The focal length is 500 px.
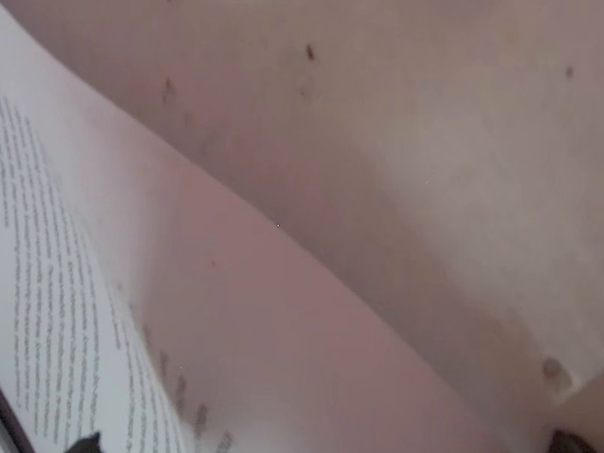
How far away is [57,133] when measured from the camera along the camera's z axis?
14.9 centimetres

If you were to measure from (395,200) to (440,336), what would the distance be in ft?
0.092

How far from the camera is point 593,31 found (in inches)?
2.77

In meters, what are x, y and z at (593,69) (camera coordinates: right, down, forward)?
(0.044, -0.022, 0.072)

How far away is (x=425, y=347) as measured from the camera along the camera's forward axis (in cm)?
10.6

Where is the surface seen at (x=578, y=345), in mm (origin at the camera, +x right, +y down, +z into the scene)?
(49, 19, 88)

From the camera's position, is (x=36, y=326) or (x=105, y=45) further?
(x=36, y=326)

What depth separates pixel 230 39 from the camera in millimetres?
105

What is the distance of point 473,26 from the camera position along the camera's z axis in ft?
0.259

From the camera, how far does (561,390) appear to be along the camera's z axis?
93mm

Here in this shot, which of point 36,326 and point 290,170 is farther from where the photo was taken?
point 36,326

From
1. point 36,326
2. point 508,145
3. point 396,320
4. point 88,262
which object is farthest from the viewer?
point 36,326

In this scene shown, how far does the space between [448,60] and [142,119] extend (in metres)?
0.079

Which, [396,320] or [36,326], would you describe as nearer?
[396,320]

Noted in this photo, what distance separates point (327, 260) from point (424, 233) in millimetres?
24

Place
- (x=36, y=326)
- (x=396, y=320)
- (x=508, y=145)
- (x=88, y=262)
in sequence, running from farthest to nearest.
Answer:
(x=36, y=326) > (x=88, y=262) > (x=396, y=320) > (x=508, y=145)

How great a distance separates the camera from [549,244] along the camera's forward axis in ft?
0.278

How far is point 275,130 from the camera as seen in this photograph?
10.7 cm

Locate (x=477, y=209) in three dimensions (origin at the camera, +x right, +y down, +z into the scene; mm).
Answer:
(32, -3, 89)

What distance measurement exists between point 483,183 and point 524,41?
23 mm

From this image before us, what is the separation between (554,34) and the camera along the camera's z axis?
0.073 meters

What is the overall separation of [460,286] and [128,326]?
4.28 inches

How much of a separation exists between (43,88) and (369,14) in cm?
10.3
